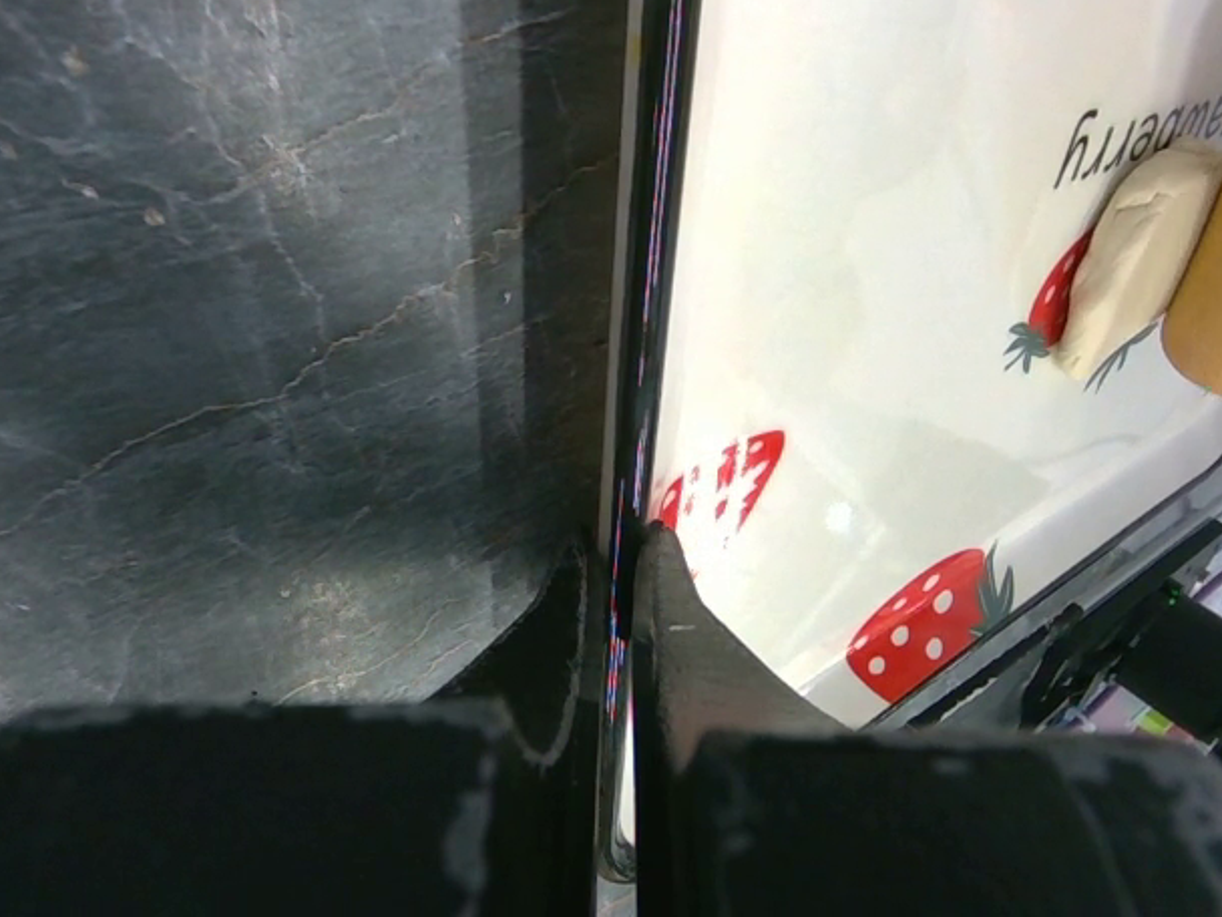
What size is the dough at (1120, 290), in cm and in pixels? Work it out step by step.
Real size ~ 6.3 cm
Endpoints: (1082, 378), (1188, 139)
Size in the image = sqrt((1188 - 1082)**2 + (378 - 139)**2) = 261 px
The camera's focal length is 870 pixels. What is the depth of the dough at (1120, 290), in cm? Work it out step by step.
Distance from the camera = focal length * real size / size in the image = 870 * 6.3 / 261 = 21.0 cm
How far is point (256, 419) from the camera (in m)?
0.10
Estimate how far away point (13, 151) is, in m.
0.07
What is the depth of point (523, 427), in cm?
12.8
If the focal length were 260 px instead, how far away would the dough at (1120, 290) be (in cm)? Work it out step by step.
Distance from the camera = focal length * real size / size in the image = 260 * 6.3 / 261 = 6.3 cm
